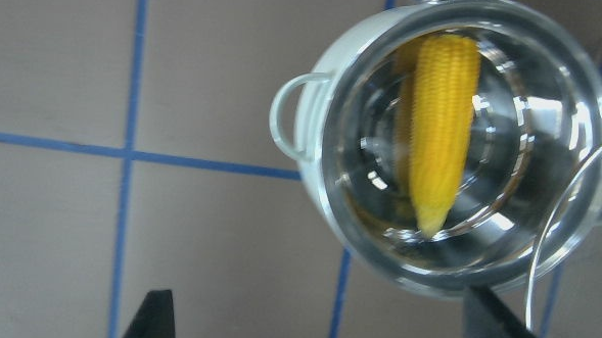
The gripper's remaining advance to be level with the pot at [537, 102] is 25.3 centimetres.
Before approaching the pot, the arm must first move 21.1 centimetres right and 5.4 centimetres up.
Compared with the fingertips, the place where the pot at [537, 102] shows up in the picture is higher.
